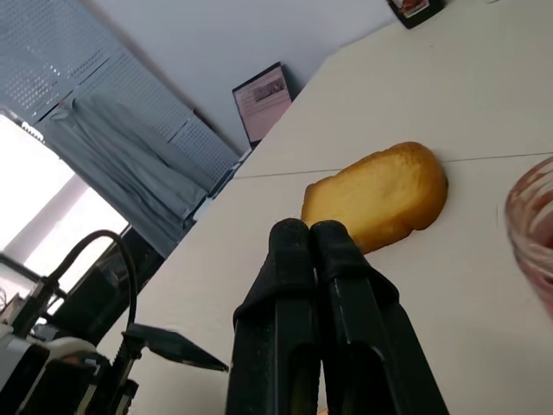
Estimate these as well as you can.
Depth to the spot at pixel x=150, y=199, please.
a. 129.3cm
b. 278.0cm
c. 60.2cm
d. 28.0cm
a
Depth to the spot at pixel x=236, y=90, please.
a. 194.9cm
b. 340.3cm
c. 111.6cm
c
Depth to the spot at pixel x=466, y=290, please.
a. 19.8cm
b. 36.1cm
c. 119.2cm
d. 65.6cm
a
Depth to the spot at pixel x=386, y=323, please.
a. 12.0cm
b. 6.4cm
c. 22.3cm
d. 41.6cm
b
